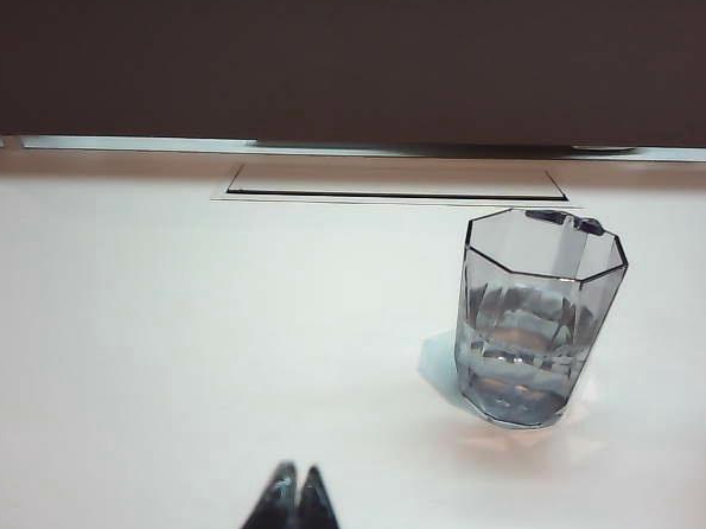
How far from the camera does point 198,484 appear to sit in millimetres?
274

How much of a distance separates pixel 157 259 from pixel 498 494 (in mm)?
342

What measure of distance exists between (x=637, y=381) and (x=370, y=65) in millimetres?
449

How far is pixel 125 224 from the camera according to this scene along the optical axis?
1.748 ft

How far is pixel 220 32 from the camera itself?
0.620 meters

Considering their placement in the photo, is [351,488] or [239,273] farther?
[239,273]

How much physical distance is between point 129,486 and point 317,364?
129 mm

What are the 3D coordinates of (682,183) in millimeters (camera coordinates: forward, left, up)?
(632, -384, 95)

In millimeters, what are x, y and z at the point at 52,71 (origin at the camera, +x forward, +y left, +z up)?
(654, 361, 232)

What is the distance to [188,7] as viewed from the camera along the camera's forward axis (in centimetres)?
60.7

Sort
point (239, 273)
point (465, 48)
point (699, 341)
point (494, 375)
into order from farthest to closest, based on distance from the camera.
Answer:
1. point (465, 48)
2. point (239, 273)
3. point (699, 341)
4. point (494, 375)

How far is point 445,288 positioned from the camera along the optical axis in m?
0.433

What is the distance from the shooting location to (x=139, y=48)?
2.080 ft

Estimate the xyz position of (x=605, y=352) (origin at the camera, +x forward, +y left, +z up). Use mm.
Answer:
(364, -171, -60)

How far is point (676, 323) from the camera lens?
1.295ft

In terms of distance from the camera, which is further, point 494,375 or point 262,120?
point 262,120

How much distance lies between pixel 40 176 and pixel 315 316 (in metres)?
0.447

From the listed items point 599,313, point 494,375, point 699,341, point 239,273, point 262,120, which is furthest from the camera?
point 262,120

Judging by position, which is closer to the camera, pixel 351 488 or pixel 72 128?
pixel 351 488

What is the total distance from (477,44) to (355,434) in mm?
483

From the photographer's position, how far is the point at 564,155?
2.340 ft

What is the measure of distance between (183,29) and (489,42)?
0.346 metres

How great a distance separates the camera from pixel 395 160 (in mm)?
701
